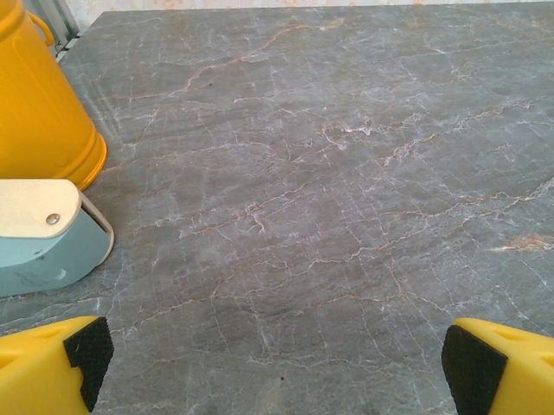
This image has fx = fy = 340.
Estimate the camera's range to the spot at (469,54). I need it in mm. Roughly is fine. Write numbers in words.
Three hundred seven millimetres.
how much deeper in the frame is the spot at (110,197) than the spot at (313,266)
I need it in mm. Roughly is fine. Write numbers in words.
Thirty-nine millimetres.
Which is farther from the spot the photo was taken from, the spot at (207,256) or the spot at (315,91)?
The spot at (315,91).
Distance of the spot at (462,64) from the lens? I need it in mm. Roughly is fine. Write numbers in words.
Two hundred ninety-seven millimetres.
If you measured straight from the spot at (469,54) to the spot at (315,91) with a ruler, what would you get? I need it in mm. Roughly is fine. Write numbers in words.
One hundred fifty-one millimetres.
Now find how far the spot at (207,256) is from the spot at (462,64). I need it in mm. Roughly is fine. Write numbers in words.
Two hundred seventy-six millimetres.
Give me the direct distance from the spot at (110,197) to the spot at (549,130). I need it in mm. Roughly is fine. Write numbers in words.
Three hundred eight millimetres.
